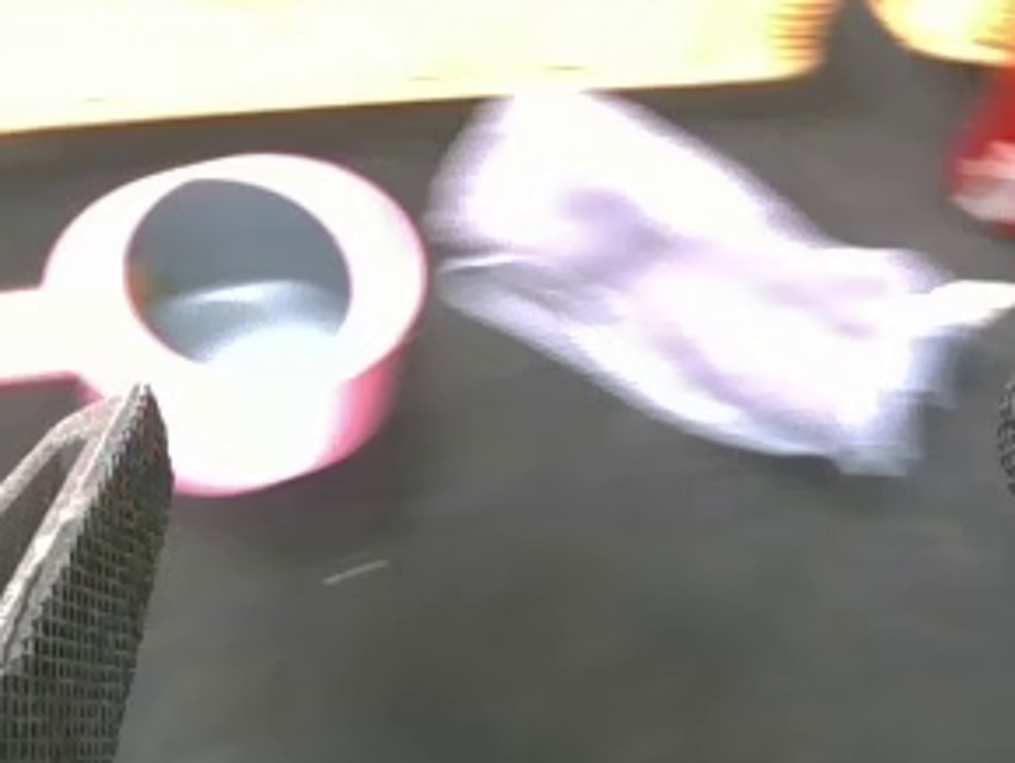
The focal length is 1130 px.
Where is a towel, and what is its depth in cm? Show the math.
Pixel: (628, 253)
Opposite edges: (648, 412), (754, 184)
Size in the image = √((754 − 648)² + (412 − 184)²) = 251 px
True size ≈ 8.7 cm
Distance = focal length × true size / size in the image = 1130 × 8.7 / 251 = 39.2 cm
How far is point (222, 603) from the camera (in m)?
0.307
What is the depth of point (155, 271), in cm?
34.7
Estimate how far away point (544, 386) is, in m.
0.368
